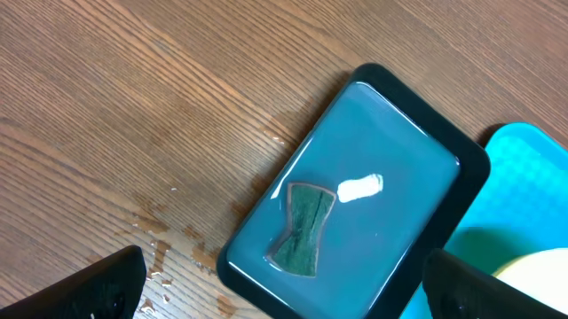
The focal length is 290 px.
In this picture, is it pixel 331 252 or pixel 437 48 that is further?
pixel 437 48

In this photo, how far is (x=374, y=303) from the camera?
1.059 ft

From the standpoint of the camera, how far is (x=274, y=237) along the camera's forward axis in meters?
0.310

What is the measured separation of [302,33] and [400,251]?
0.908ft

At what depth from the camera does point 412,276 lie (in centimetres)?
30.8

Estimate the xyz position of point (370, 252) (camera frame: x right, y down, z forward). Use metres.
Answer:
(0.097, 0.104, 0.326)

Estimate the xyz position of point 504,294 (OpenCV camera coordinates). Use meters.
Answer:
(0.049, 0.030, 0.064)

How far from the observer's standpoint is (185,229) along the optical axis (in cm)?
30.2

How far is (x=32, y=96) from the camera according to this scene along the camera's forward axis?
28.9 centimetres

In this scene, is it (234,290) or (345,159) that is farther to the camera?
(345,159)

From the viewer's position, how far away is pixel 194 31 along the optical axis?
0.316 meters

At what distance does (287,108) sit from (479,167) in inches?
8.85

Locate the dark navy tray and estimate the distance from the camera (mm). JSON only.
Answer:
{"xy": [373, 168], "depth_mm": 330}

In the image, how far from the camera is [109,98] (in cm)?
29.9

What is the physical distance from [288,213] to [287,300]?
9.8 cm

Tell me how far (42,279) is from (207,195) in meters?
0.178

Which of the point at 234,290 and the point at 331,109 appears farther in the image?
the point at 331,109

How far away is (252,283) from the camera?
304mm
